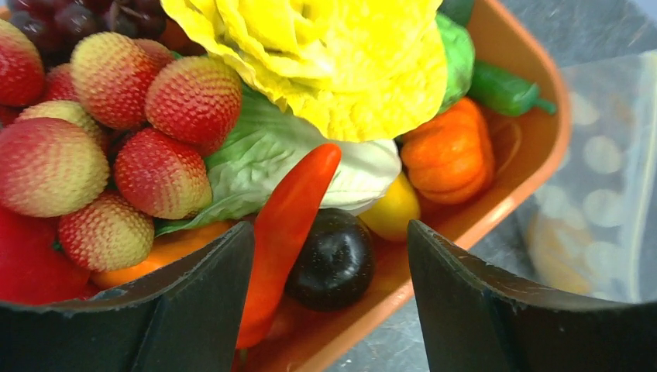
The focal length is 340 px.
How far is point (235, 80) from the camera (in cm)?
14.3
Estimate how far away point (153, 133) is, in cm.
14.1
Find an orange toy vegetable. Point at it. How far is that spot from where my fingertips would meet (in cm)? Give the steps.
Where the fingertips would meet: pixel (329, 229), depth ≈ 14.9 cm
Orange toy vegetable: pixel (448, 160), depth ≈ 22.7 cm
Forward = object depth − fingertip depth = 22.7 − 14.9 = 7.8 cm
Right of the fingertips ≈ 7.9 cm
Down from the fingertips ≈ -3.6 cm
Total distance = √(forward² + right² + down²) = √(7.8² + 7.9² + (-3.6)²) = 11.7 cm
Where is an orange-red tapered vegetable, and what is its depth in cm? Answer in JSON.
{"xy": [286, 216], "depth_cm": 15.4}
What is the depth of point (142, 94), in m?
0.143
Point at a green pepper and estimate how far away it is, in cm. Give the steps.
Pixel: (500, 89)
Edge pixels: (503, 114), (519, 77)
Span in the image = √((519 − 503)² + (114 − 77)²) = 40 px
True span ≈ 2.8 cm
Depth = focal length × true span ÷ span in the image = 340 × 2.8 ÷ 40 = 23.8 cm
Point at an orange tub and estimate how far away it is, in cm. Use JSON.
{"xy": [530, 136], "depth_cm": 24.2}
